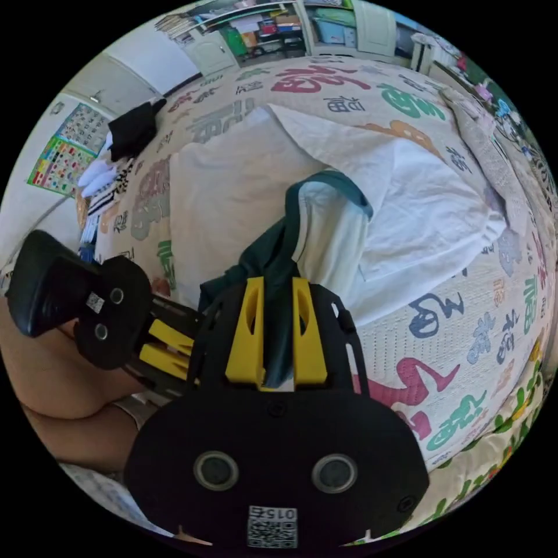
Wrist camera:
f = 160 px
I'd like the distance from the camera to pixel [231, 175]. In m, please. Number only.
0.214
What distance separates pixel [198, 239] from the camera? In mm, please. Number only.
226
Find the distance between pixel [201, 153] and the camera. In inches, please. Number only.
9.0
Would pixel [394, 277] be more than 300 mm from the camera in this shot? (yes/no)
No
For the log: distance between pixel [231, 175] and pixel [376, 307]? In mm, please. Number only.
274
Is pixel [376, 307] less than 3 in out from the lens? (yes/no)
No
